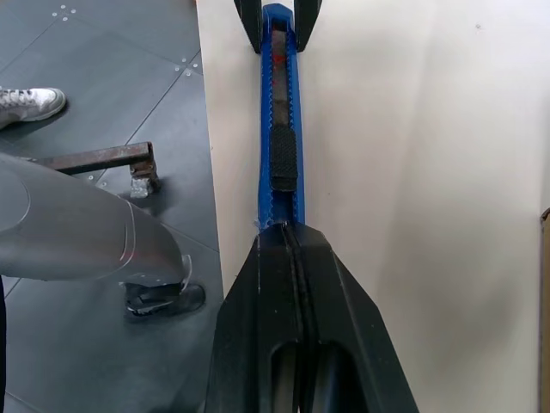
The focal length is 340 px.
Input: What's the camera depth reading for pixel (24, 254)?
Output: 10.1 in
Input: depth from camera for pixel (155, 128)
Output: 39.6 in
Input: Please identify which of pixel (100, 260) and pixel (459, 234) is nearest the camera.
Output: pixel (459, 234)
